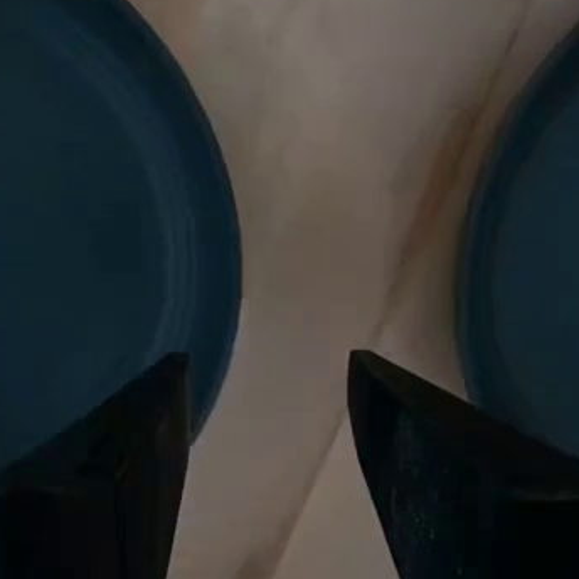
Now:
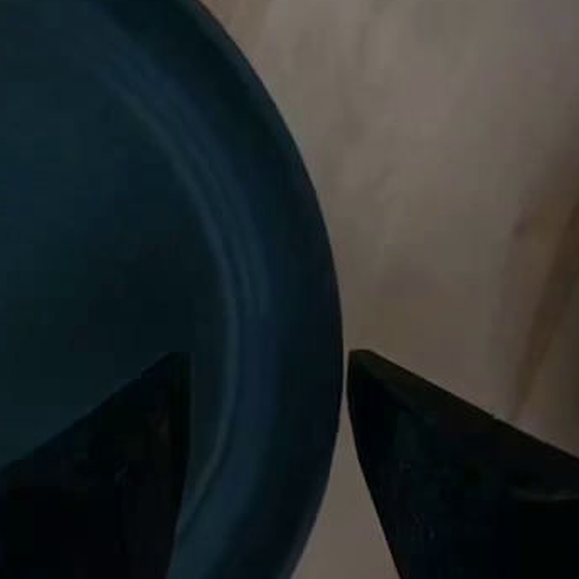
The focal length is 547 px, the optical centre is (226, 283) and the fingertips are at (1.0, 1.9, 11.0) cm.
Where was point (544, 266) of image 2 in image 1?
[409, 217]
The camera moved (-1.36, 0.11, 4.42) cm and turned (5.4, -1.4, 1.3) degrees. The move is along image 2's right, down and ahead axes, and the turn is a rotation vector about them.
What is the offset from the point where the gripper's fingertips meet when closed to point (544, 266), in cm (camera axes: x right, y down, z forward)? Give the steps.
Match in image 1: (409, 217)
Lens distortion: small
Without the rotation = (409, 217) rotated by (-5.4, 1.4, -1.3) degrees = (422, 264)
Disparity in x = 422 - 544 = -122 px
Pixels from centre = 422 - 226 = 196 px
Depth = (focal length · move right - pixels from centre · move ahead) / disparity = (547 · (-1.36) - 196 · 4.42) / (-122) = (-743.92 - 866.32) / (-122) = -1610.24 / (-122) = 13.2 cm
Right of the camera = (x - centre x) · depth / focal length = (544 - 226) · 13.2 / 547 = 7.7 cm
Down from the camera = (y - centre y) · depth / focal length = (266 - 283) · 13.2 / 547 = -0.4 cm
From the fingertips = (right, down, depth) - fingertips = (7.7, -0.4, 13.2) - (1.0, 1.9, 11.0) = (6.7, -2.3, 2.2) cm
Between the fingers? no
